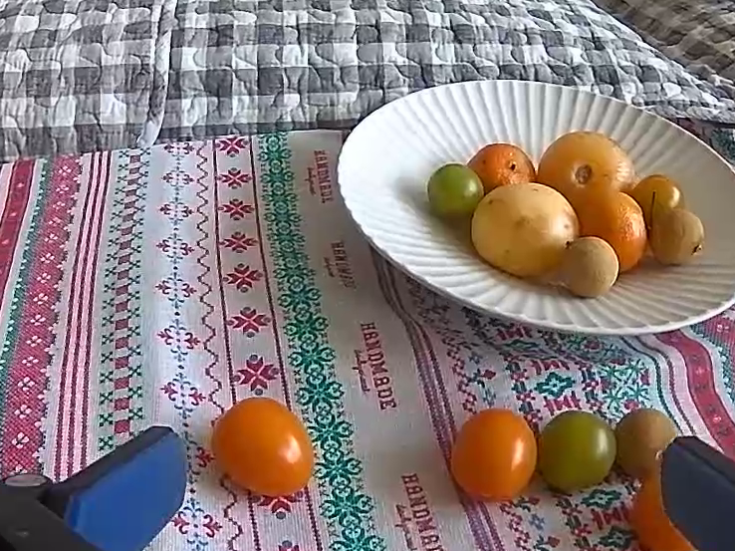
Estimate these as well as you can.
1. If the orange tomato @ (260, 441) had been mistakenly moved to exactly where the tan fruit @ (521, 230) is, which way would it need to go back in the image, left or right?
a) right b) left
b) left
2. Which way, right or left, would the orange tomato @ (260, 441) travel in the picture if someone kicked it straight away from the green tomato @ (576, 441)?
a) left b) right
a) left
3. In the picture, is moving to the green tomato @ (576, 441) from the centre a move away from or towards the right edge?
a) away from b) towards
b) towards
